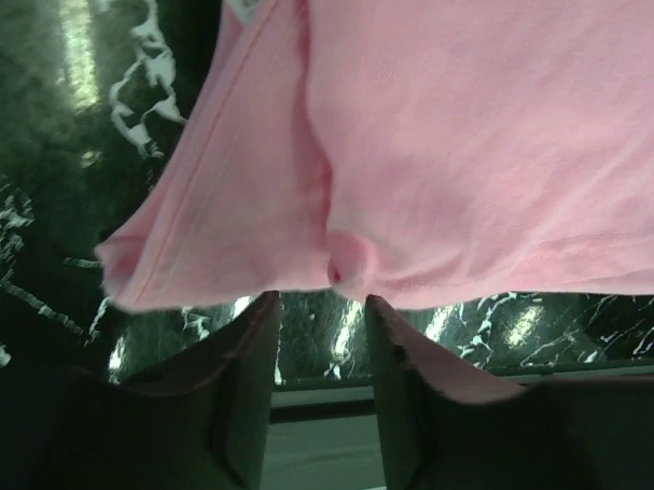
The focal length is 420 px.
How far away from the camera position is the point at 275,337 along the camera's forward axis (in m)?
0.14

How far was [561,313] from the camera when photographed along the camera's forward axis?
245 mm

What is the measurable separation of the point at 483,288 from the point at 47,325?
176 mm

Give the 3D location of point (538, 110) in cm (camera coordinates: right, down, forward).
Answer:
(6.9, -4.4, 13.7)

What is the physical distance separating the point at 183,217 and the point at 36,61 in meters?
0.05

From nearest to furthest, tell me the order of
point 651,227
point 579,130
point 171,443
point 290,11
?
point 171,443
point 290,11
point 579,130
point 651,227

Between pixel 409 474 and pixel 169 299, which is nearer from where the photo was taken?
pixel 409 474

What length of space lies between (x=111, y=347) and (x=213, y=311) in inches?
1.83

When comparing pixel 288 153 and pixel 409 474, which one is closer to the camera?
pixel 409 474

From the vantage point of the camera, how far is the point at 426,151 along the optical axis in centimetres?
13.7

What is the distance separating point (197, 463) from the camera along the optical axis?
62 millimetres

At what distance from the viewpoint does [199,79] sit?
11.7cm

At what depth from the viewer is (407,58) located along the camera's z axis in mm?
110

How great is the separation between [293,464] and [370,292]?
0.625 ft

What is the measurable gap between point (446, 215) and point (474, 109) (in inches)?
1.58

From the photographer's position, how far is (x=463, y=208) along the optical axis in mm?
156

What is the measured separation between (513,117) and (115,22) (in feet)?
0.39

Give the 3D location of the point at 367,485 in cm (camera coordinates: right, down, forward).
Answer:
(3.4, 20.0, 34.5)

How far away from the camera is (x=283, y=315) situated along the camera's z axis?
0.622 ft

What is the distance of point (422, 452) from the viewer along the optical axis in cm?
6.1

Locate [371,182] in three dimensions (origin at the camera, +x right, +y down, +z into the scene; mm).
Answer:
(14, -20, 138)

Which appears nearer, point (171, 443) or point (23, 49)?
point (171, 443)

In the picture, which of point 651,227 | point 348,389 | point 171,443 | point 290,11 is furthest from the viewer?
point 348,389
